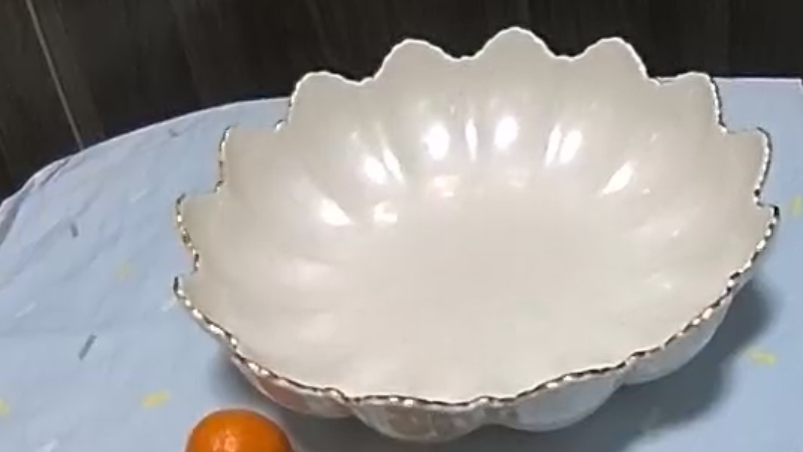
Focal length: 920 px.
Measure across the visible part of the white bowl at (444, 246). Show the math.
Real size ≈ 26.7 cm
Opposite edges: (192, 262), (766, 206)
Size in pixels = √((766 - 192)² + (262 - 206)²) = 577 px
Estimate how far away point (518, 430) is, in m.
0.36
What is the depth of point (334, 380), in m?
0.41
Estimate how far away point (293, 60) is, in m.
0.76
